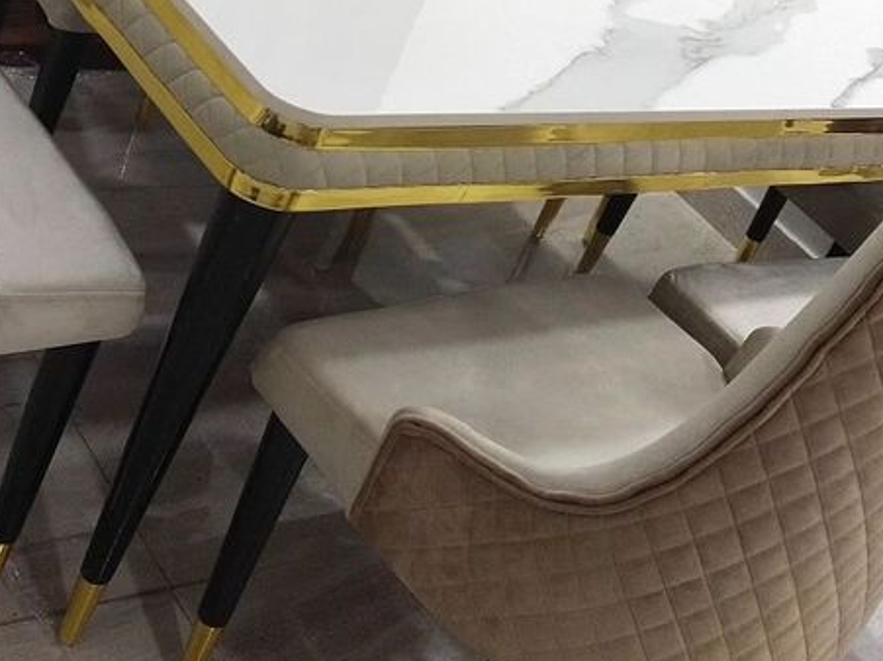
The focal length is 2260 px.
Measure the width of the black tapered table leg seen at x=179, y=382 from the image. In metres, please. 0.05
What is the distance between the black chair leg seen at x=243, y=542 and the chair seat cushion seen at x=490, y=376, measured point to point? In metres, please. 0.31
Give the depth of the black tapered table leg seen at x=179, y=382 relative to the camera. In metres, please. 2.21
